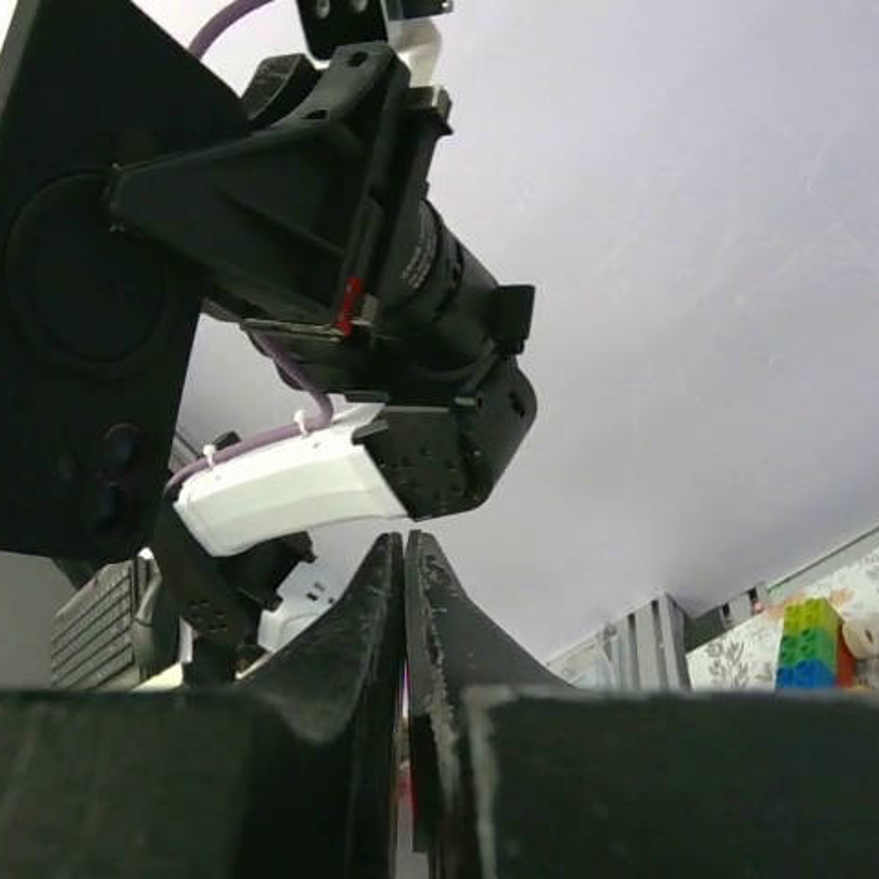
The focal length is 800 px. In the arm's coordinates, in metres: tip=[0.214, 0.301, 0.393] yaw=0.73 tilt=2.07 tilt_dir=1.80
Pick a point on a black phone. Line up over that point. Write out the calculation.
Black phone: at (44, 370)
Where the gripper would land: below the picture
Gap right in the picture ≈ -0.051 m
Gap up in the picture ≈ 0.059 m
Picture right, in the arm's axes = (cos(yaw), sin(yaw)) = (cos(0.73), sin(0.73)) = (0.745, 0.667)
Picture up, in the arm's axes = (-sin(yaw), cos(yaw)) = (-0.667, 0.745)
Move = gap right × picture right + gap up × picture up = -0.051 × (0.745, 0.667) + 0.059 × (-0.667, 0.745) = (-0.077, 0.010) m
New position = tip + move = (0.214, 0.301) + (-0.077, 0.010) = (0.137, 0.311) m
Length of the move = √((-0.077)² + 0.010²) = 0.078 m
Lined up to begin with (within 0.02 m)? 0.078 ≥ 0.02, so no
